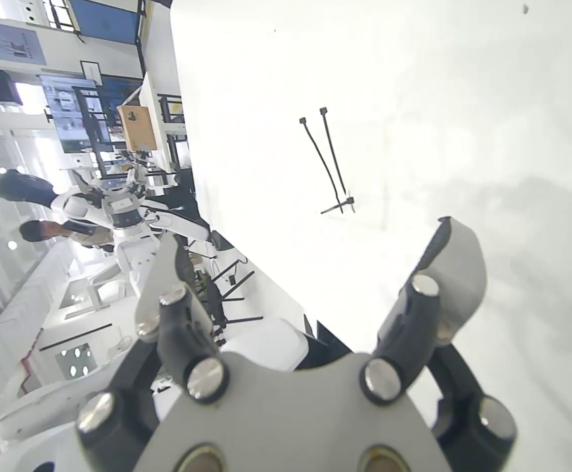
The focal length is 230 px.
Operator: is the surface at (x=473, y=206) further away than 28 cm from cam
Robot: no
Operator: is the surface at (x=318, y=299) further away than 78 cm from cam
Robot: no
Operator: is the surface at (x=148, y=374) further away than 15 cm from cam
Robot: no
